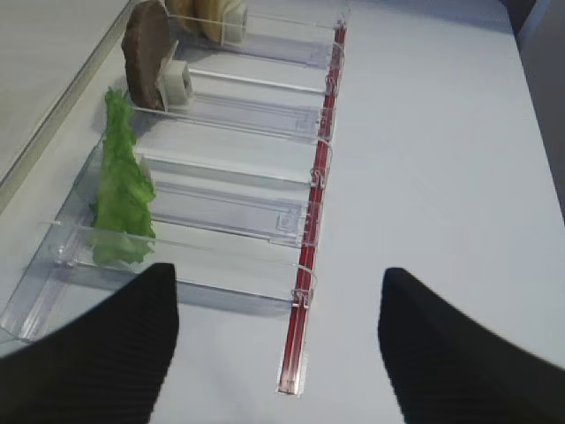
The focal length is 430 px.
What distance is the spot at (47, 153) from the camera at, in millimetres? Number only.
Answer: 358
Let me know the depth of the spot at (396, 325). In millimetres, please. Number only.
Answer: 107
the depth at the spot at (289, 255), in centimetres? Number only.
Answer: 31.5
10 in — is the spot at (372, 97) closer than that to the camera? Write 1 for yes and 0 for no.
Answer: 0
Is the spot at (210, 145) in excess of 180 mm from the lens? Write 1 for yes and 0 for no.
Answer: 1
